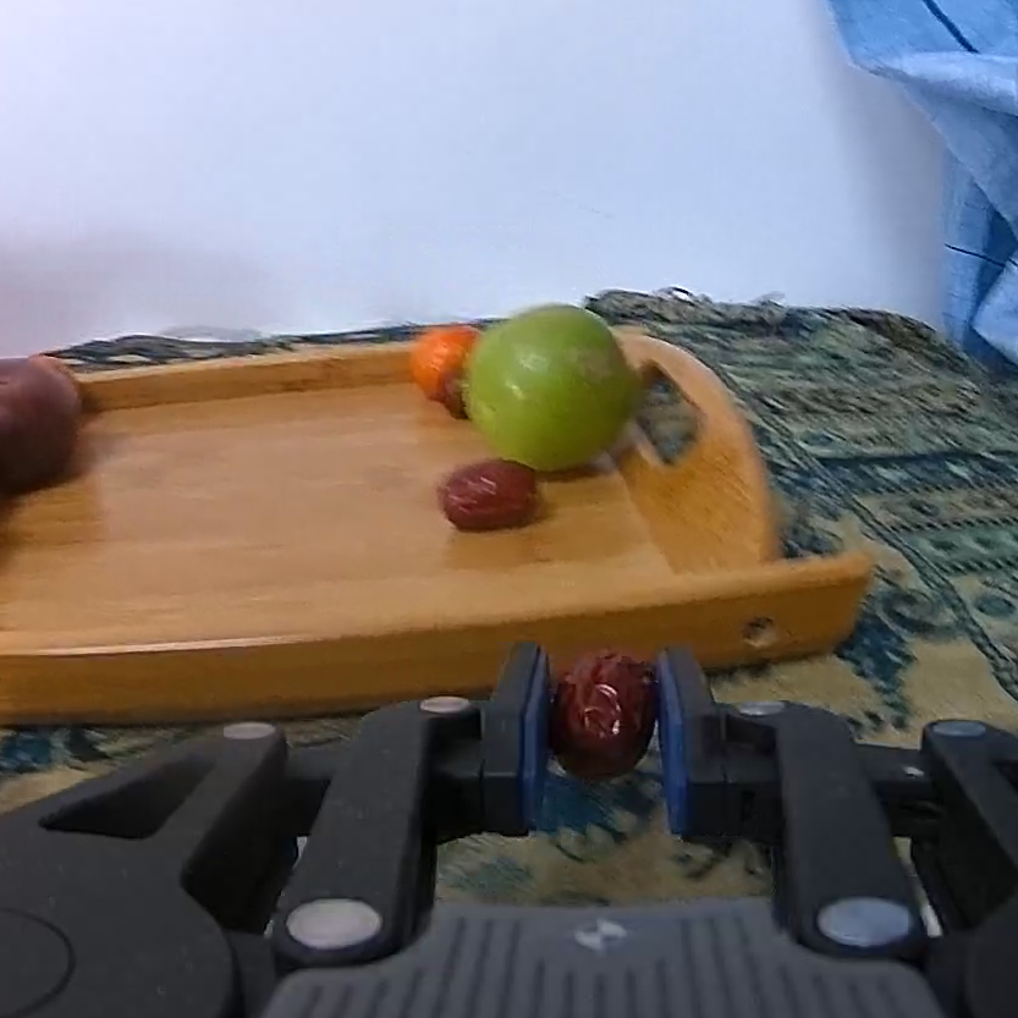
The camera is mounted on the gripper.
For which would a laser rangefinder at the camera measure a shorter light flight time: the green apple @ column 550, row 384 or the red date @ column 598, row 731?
The red date.

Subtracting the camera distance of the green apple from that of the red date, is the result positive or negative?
Negative.

